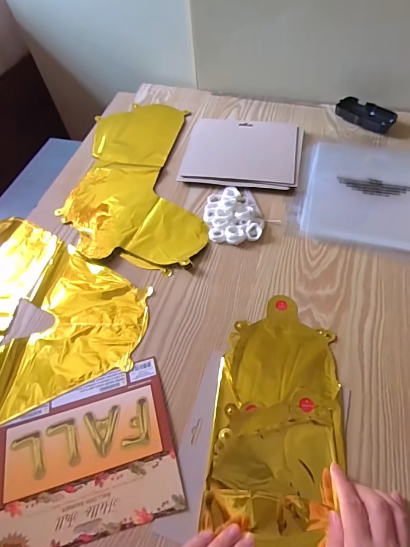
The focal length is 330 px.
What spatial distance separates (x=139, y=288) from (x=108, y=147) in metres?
0.342

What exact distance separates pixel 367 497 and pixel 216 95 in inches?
29.92

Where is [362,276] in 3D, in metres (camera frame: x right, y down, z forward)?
(0.220, 0.004, 0.469)

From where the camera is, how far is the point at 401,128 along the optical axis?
646 mm

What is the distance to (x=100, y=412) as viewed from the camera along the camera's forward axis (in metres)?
0.388

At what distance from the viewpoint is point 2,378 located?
416 mm

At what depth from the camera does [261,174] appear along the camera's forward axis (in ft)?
1.949

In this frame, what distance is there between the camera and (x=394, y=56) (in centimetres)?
66.1

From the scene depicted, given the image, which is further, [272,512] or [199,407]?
[199,407]

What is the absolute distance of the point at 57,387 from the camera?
0.410 meters

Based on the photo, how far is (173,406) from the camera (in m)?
0.388

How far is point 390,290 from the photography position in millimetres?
454

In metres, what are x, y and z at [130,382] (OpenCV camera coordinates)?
(-0.090, 0.132, 0.407)

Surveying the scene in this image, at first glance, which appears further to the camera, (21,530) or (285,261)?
(285,261)

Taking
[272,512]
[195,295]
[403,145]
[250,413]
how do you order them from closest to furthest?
1. [272,512]
2. [250,413]
3. [195,295]
4. [403,145]

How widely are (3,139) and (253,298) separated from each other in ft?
3.306

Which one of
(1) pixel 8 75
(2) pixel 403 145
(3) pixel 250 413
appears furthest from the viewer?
(1) pixel 8 75

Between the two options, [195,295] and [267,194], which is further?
[267,194]

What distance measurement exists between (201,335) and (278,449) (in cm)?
15.6

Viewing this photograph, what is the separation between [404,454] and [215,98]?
0.726 m

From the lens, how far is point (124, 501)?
1.111 feet

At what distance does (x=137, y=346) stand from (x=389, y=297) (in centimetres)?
34.0

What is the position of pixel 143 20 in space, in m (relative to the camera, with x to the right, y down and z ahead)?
(-0.163, -0.674, 0.893)
